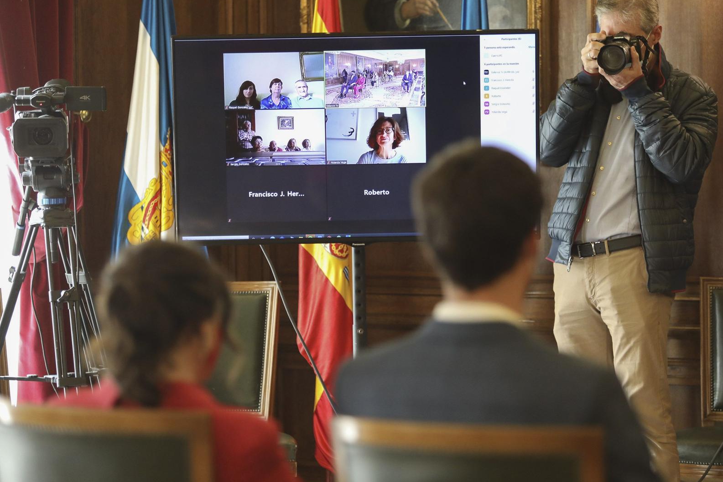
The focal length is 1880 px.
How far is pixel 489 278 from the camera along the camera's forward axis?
8.19 feet

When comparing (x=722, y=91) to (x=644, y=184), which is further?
(x=722, y=91)

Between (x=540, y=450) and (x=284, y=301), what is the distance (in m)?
4.60

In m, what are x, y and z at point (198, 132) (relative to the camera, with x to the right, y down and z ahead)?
(-0.54, -0.36, 6.25)

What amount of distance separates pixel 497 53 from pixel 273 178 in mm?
852

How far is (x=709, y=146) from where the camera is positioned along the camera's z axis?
6.02 m

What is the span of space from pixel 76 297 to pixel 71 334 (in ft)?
4.04

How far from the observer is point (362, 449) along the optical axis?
7.43 ft

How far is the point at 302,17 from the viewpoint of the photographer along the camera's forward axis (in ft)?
28.6

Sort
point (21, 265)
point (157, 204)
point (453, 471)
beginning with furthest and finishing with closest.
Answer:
1. point (157, 204)
2. point (21, 265)
3. point (453, 471)

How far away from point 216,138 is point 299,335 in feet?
3.80

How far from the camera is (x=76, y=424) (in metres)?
2.42

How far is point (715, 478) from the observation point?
6.36m

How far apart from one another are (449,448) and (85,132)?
5.45 metres

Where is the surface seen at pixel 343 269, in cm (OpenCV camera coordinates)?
(-7, 12, 761)

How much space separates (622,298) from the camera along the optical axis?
611 cm

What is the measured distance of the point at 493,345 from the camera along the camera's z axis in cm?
239

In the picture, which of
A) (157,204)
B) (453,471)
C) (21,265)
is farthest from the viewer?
(157,204)

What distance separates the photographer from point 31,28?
691cm

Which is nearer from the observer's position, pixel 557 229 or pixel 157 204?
pixel 557 229

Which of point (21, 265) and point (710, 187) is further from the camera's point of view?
point (710, 187)

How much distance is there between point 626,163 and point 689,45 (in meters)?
1.73

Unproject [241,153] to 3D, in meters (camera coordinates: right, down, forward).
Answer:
(-0.40, -0.29, 6.26)
